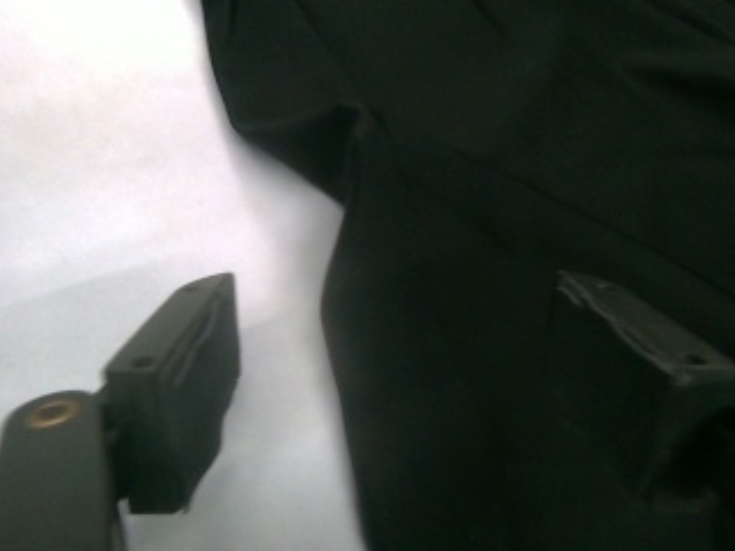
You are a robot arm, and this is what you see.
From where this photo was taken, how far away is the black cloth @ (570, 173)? It's 168mm away.
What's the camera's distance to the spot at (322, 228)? About 134mm from the camera.
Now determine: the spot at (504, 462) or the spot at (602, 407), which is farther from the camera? The spot at (504, 462), by depth.
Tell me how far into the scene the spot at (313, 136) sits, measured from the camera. Looks like 135mm.
